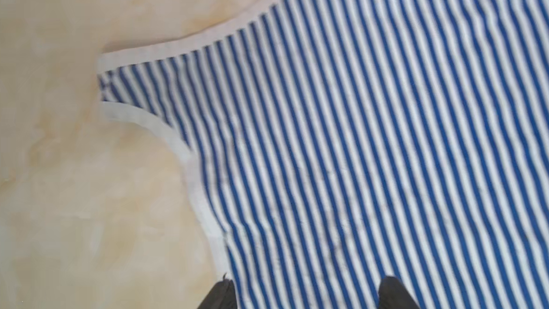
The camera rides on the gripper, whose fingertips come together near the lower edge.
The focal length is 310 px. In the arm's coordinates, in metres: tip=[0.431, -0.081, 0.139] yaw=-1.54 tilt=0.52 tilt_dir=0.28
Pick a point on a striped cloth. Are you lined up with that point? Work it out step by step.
Striped cloth: pixel (464, 117)
Where the gripper would land: (323, 209)
Gap right in the picture ≈ 0.097 m
Gap up in the picture ≈ 0.060 m
Picture right, in the arm's axes = (cos(yaw), sin(yaw)) = (cos(-1.54), sin(-1.54)) = (0.031, -1.000)
Picture up, in the arm's axes = (-sin(yaw), cos(yaw)) = (1.000, 0.031)
Move = gap right * picture right + gap up * picture up = 0.097 * (0.031, -1.000) + 0.060 * (1.000, 0.031) = (0.063, -0.095) m
Goal = tip + move = (0.431, -0.081) + (0.063, -0.095) = (0.494, -0.176) m
Distance to move = sqrt(0.063^2 + (-0.095)^2) = 0.114 m
Lined up (within 0.02 m)? 0.114 >= 0.02, so no
